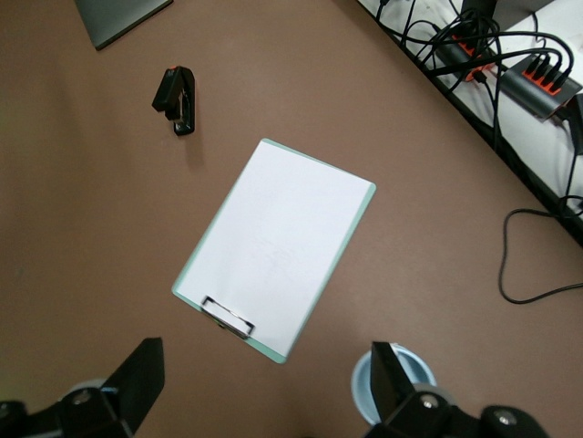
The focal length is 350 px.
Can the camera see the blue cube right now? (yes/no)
no
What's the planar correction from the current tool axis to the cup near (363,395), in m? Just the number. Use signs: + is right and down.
[+0.097, +0.177]
